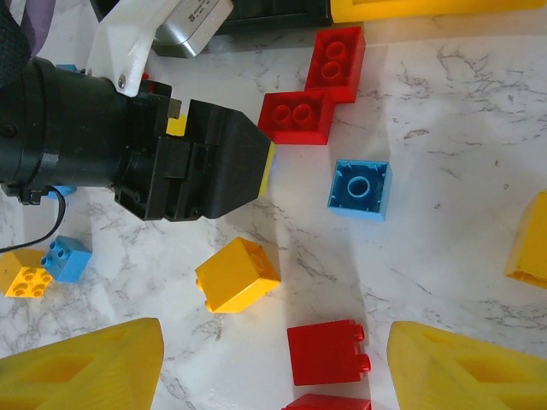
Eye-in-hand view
Query: Which of the square blue lego at (361, 183) or the yellow lego at (240, 273) does not have the other one to its right, from the camera's view?
Result: the square blue lego
Query: If the yellow lego at (240, 273) were nudged slightly to the left in the image, would the gap between it and the square blue lego at (361, 183) in the photo shrink?
Result: no
Query: Working up from the photo's lower edge, would the yellow lego at (240, 273) be met sooner than the square blue lego at (361, 183)?
Result: yes
